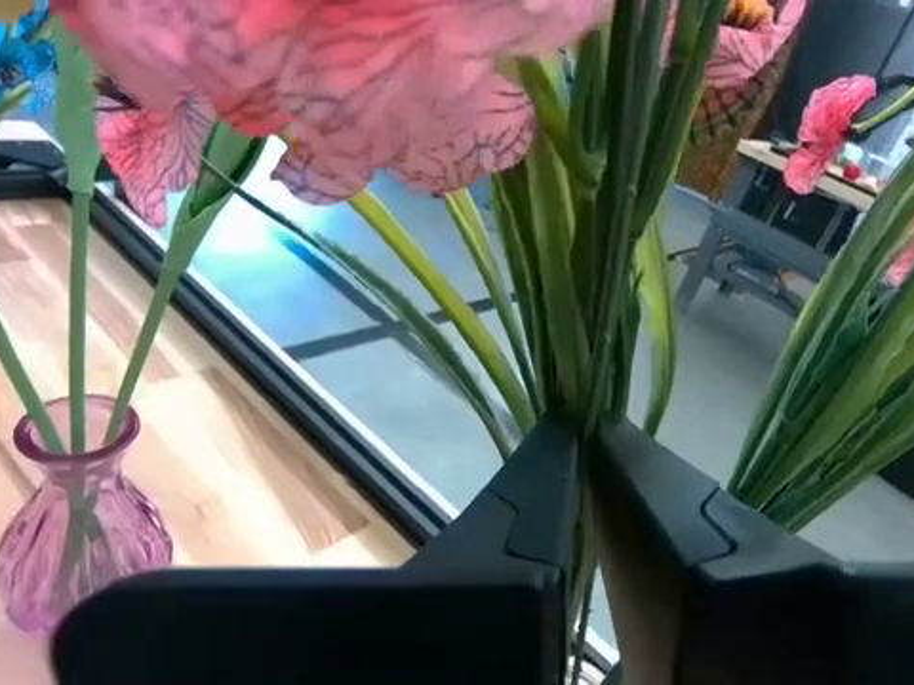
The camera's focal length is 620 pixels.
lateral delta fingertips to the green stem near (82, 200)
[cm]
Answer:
Left by 16.9 centimeters
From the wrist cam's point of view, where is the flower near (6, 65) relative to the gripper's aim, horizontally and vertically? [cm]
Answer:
Left by 24.5 centimeters, then up by 7.2 centimeters
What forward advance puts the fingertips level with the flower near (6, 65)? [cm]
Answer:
Roughly 20.1 centimeters
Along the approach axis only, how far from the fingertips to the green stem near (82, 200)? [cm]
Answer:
Roughly 12.2 centimeters
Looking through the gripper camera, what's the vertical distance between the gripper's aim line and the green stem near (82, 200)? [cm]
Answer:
Up by 2.5 centimeters
